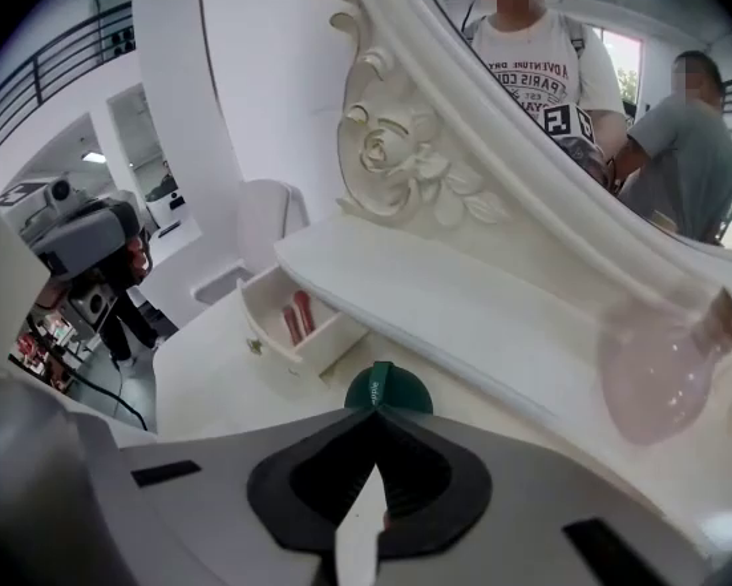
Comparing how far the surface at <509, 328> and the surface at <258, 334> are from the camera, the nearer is the surface at <509, 328>.
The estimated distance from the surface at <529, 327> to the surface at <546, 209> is 4 in.
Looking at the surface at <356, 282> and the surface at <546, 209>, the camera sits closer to the surface at <546, 209>.
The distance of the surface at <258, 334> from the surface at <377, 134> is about 9 in.
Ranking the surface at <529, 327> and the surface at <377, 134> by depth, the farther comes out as the surface at <377, 134>.
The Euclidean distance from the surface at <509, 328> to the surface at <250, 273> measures 39 in.
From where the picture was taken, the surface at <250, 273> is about 34 in away.
